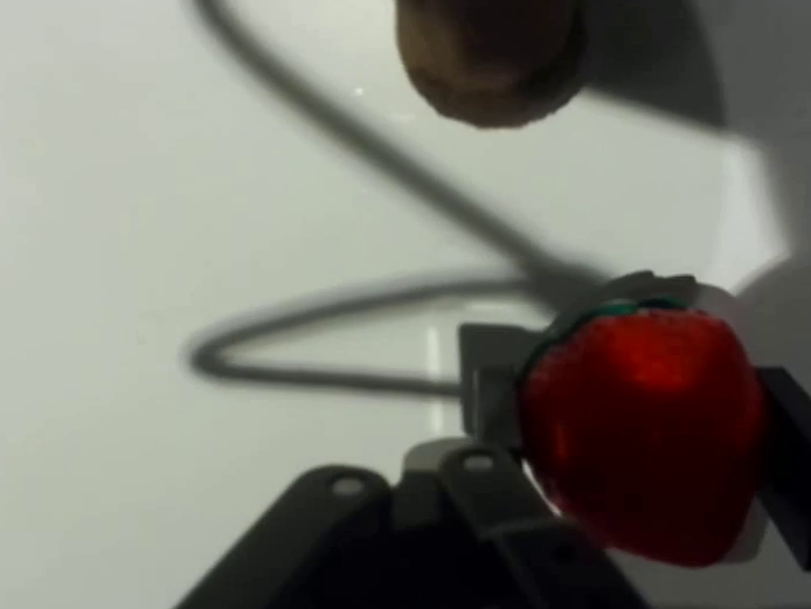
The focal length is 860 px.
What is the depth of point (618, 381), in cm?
14.5
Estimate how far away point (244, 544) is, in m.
0.106
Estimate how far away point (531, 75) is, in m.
0.132
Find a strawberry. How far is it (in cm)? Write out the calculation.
Location: (647, 448)
Edge pixels: (627, 551), (654, 307)
Apparent size = √((654 - 627)² + (551 - 307)²) = 245 px
Physical size ≈ 4.3 cm
Depth = focal length × physical size / apparent size = 860 × 4.3 / 245 = 15.1 cm
